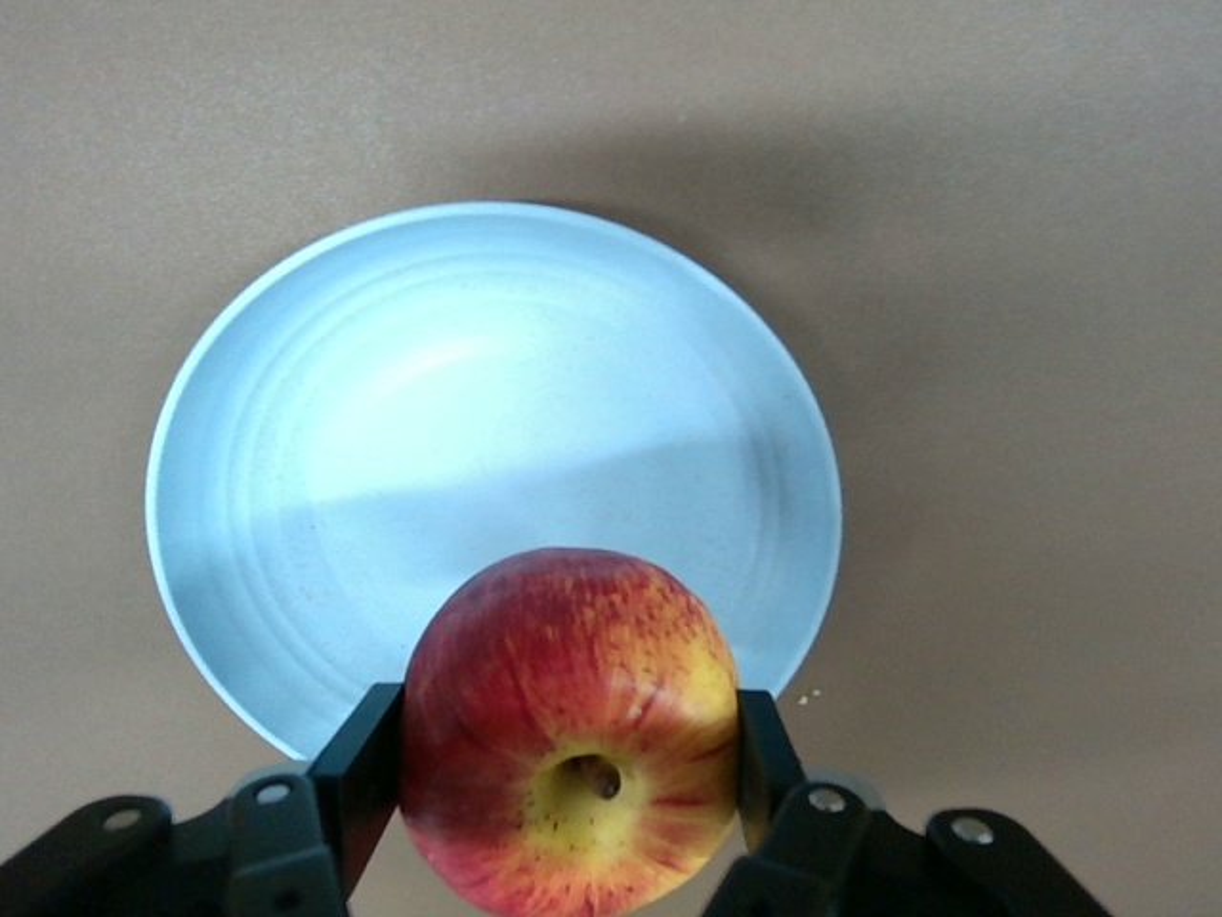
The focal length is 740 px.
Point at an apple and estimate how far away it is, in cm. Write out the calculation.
Location: (569, 726)
Edge pixels: (403, 732), (737, 732)
Apparent span = 737 - 403 = 334 px
True span ≈ 6.4 cm
Depth = focal length × true span / apparent span = 740 × 6.4 / 334 = 14.2 cm
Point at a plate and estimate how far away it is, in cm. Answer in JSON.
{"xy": [382, 438], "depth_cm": 22.5}
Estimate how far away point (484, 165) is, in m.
0.202
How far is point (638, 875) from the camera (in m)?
0.139
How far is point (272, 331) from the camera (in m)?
0.201
